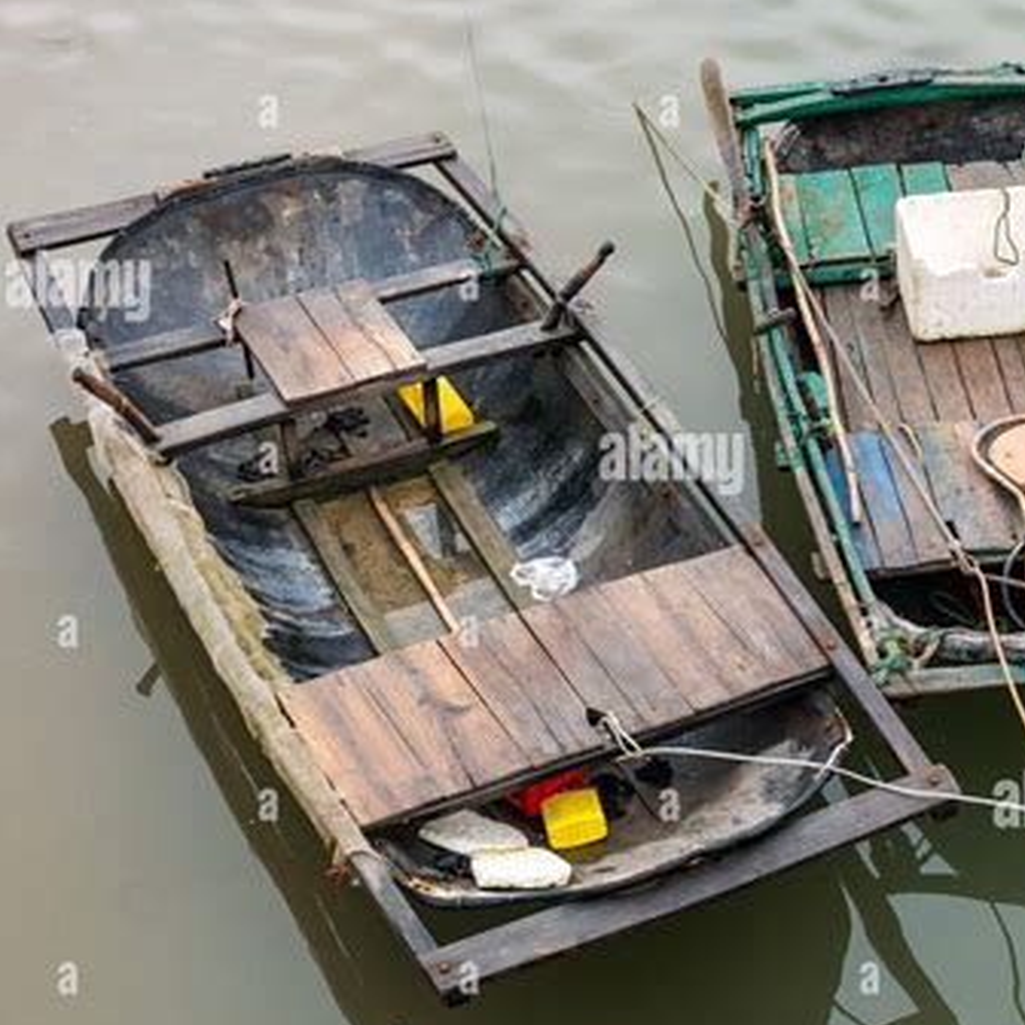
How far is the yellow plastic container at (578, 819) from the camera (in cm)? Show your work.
Edge pixels: (543, 829), (606, 812)
True span: about 24.2 cm
Span in pixels = sqrt((606 - 543)^2 + (829 - 812)^2) = 65 px
Focal length: about 1800 px
Depth = focal length * true span / span in pixels = 1800 * 24.2 / 65 = 670.2 cm
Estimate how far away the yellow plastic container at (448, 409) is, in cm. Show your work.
Edge pixels: (402, 407), (471, 407)
True span: about 33.2 cm
Span in pixels = 471 - 402 = 69 px
Depth = focal length * true span / span in pixels = 1800 * 33.2 / 69 = 866.1 cm
